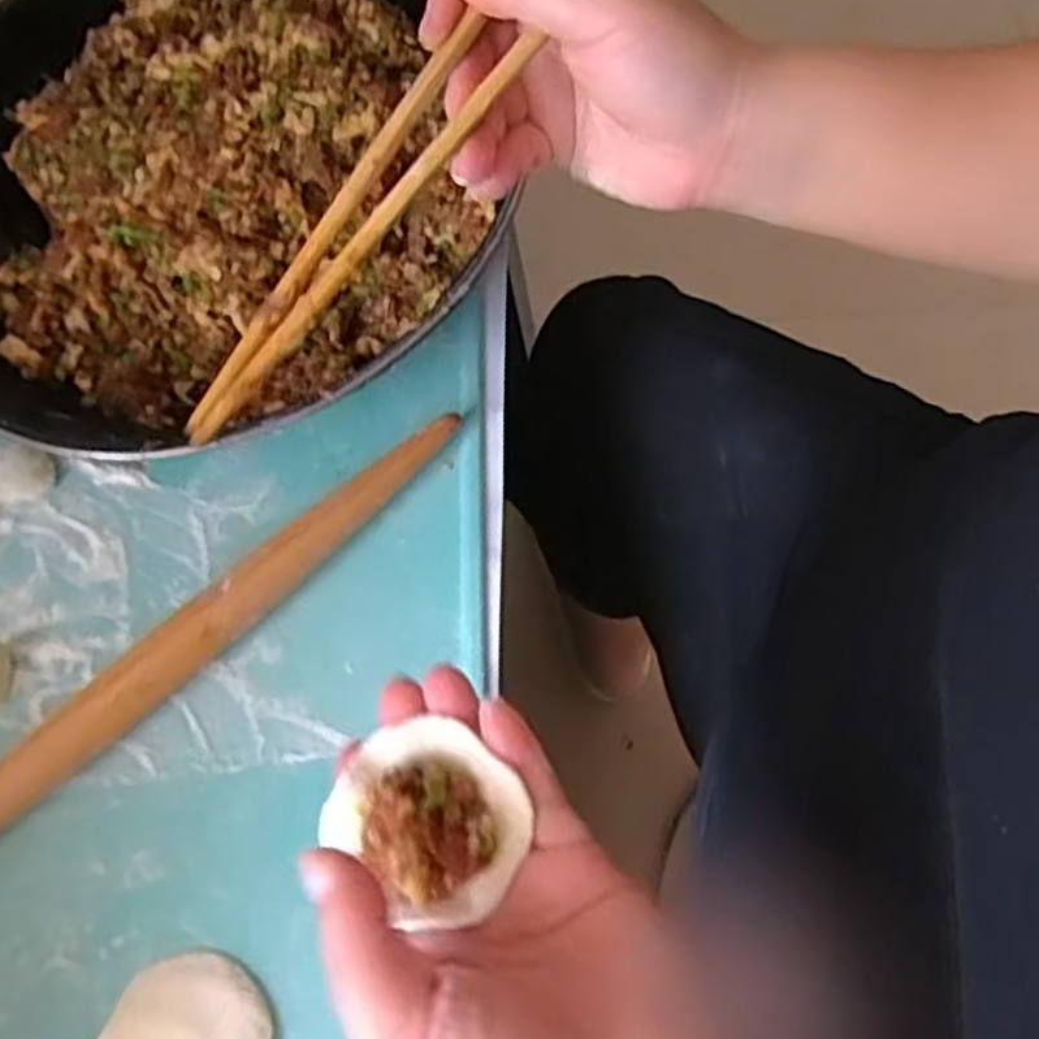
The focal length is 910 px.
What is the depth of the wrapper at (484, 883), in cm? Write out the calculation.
Edge pixels: (357, 752), (504, 898)
Physical size ≈ 5.8 cm
Size in pixels = √((504 - 357)² + (898 - 752)²) = 207 px
Depth = focal length · physical size / size in pixels = 910 · 5.8 / 207 = 25.5 cm
